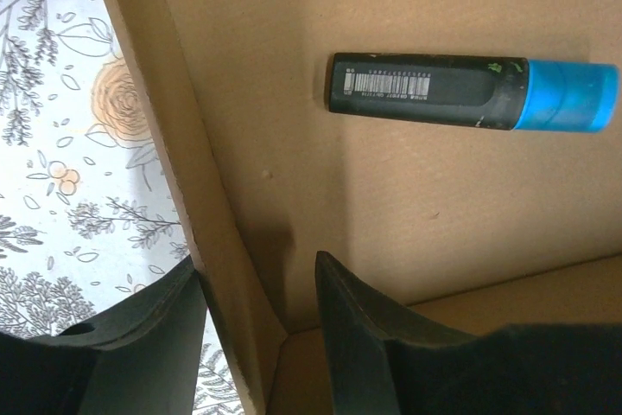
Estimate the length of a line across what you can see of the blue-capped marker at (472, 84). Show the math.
Physical size ≈ 2.6 cm
Opposite edges: (471, 125), (474, 57)
Size in the image = √((474 − 471)² + (125 − 57)²) = 68 px
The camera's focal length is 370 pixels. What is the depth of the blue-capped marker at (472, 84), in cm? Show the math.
Distance from the camera = focal length × physical size / size in the image = 370 × 2.6 / 68 = 14.1 cm
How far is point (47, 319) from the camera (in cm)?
19.3
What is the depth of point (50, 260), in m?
0.188
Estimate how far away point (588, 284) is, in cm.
15.4
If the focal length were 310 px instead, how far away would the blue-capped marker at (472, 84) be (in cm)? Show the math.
Distance from the camera = focal length × physical size / size in the image = 310 × 2.6 / 68 = 11.9 cm
